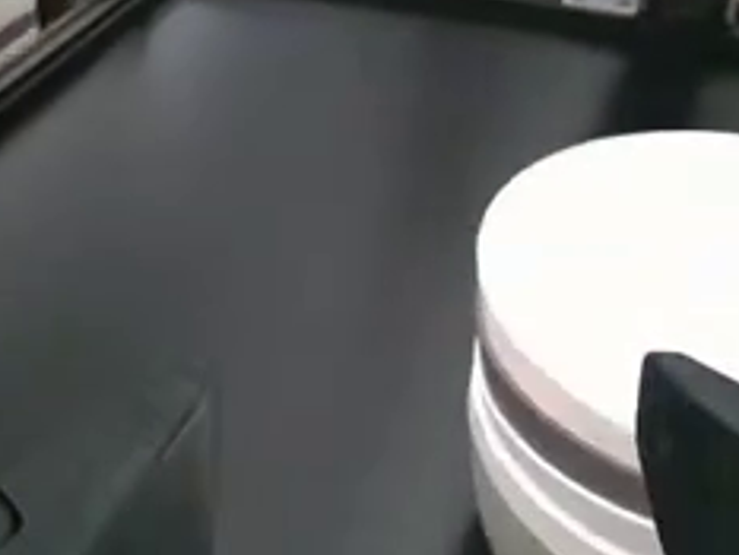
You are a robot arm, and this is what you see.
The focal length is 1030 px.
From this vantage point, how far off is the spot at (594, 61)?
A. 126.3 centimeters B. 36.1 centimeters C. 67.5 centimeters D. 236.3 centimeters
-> C.
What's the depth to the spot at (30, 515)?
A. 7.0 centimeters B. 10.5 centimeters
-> A.
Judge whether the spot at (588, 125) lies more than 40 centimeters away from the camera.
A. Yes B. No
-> A.
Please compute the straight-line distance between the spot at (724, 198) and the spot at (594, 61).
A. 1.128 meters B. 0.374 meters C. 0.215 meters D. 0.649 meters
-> B.
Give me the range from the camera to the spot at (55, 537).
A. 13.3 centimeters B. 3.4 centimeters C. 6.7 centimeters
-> C.
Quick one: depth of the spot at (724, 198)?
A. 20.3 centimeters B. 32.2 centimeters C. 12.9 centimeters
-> B.
